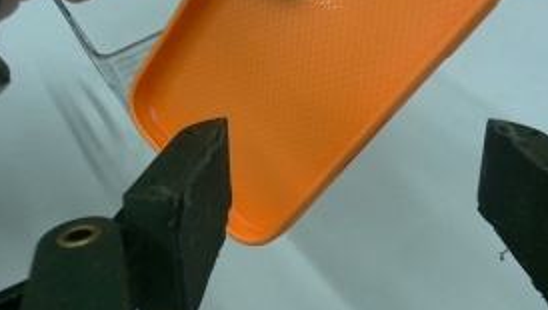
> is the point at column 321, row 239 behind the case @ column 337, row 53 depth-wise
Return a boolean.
True
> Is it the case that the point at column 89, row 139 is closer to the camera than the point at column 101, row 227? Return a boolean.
False
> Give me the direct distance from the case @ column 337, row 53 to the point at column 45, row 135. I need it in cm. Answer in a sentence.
The distance is about 25.4 cm.
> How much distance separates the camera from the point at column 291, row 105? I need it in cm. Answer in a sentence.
The camera is 13.6 cm from the point at column 291, row 105.
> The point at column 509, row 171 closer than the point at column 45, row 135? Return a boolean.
True
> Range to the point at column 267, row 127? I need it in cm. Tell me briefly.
Approximately 14.1 cm.
